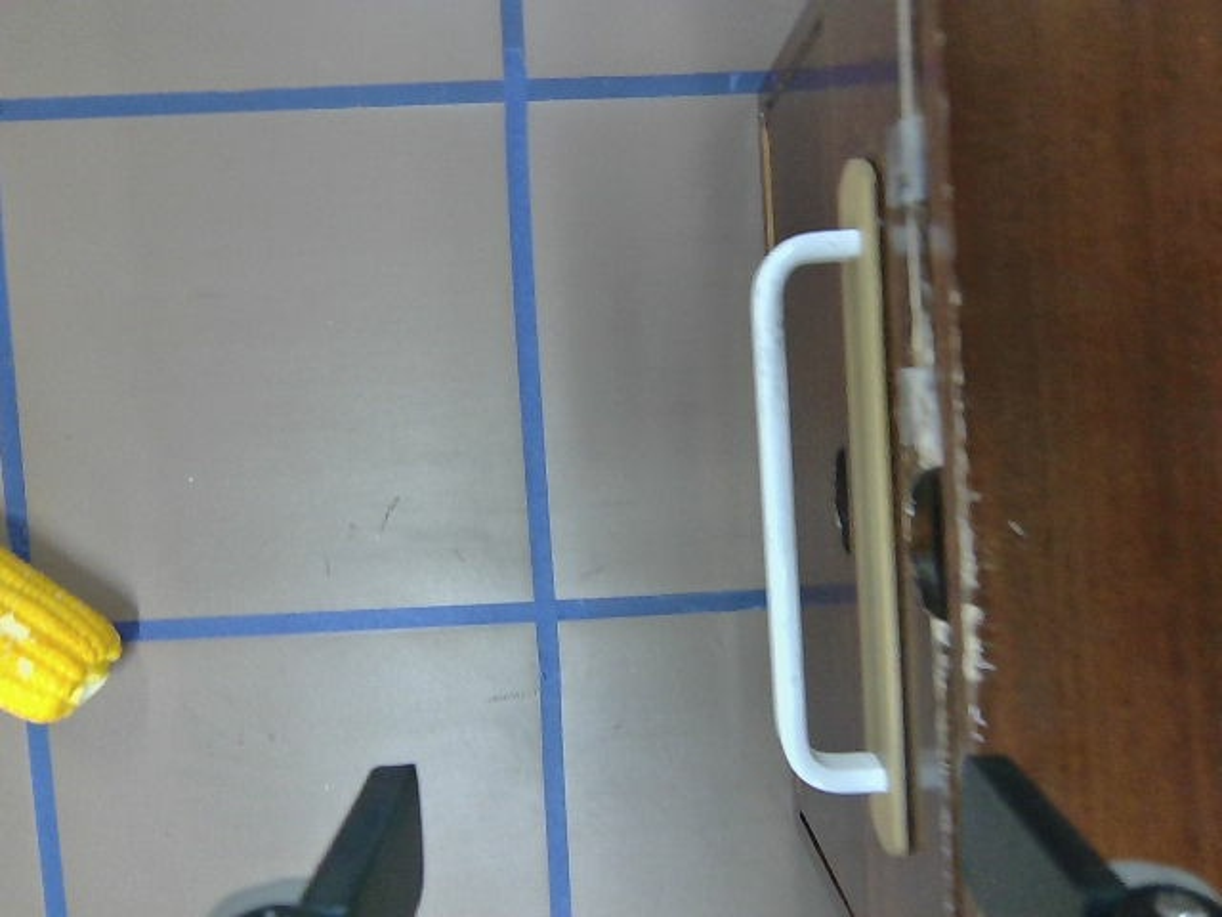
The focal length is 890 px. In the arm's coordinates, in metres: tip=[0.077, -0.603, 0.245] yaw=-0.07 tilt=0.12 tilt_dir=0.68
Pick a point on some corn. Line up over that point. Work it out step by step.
Corn: at (62, 648)
Where the gripper would land: (598, 568)
Gap right in the picture ≈ -0.238 m
Gap up in the picture ≈ -0.025 m
Picture right, in the arm's axes = (cos(yaw), sin(yaw)) = (cos(-0.07), sin(-0.07)) = (0.998, -0.070)
Picture up, in the arm's axes = (-sin(yaw), cos(yaw)) = (0.070, 0.998)
Move = gap right * picture right + gap up * picture up = -0.238 * (0.998, -0.070) + (-0.025) * (0.070, 0.998) = (-0.239, -0.008) m
Goal = tip + move = (0.077, -0.603) + (-0.239, -0.008) = (-0.162, -0.611) m
Distance to move = sqrt((-0.239)^2 + (-0.008)^2) = 0.239 m
Lined up before the move (within 0.02 m)? 0.239 >= 0.02, so no
